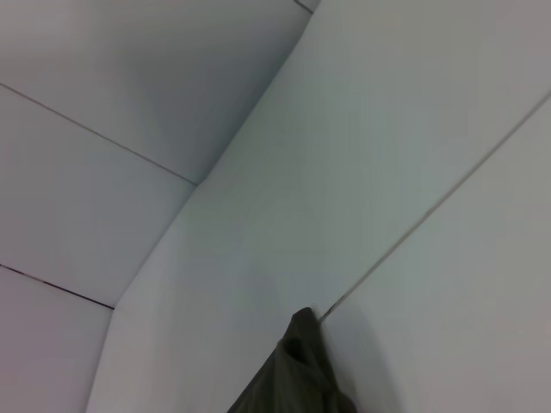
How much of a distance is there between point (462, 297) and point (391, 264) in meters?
0.08

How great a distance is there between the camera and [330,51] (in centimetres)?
72.6

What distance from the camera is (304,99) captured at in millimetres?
728

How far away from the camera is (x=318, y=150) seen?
599mm

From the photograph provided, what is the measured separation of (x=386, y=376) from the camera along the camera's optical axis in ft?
1.08

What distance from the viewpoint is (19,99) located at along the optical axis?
914mm

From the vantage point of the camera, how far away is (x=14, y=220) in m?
1.05

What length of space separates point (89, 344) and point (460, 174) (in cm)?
98.6

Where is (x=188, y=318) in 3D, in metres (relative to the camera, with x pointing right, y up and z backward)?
(-0.127, -0.154, -0.726)

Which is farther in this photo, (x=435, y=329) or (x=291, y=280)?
(x=291, y=280)

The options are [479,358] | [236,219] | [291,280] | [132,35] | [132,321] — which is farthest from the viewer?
[132,321]

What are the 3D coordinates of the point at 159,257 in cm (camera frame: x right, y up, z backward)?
(-24.3, -10.0, -105.0)

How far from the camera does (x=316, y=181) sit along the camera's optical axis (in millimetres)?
561

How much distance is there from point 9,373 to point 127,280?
287mm

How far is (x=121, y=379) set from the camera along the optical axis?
0.90 m

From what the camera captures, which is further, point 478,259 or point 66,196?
point 66,196

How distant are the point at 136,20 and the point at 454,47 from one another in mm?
594

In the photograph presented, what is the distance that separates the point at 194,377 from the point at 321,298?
0.821ft

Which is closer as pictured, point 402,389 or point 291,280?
point 402,389

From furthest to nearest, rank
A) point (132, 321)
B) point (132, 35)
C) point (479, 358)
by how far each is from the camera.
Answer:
1. point (132, 321)
2. point (132, 35)
3. point (479, 358)

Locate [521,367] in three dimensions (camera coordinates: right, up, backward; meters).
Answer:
(0.117, -0.078, -0.257)

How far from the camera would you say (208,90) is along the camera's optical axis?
0.94 metres

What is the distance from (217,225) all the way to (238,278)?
196 mm
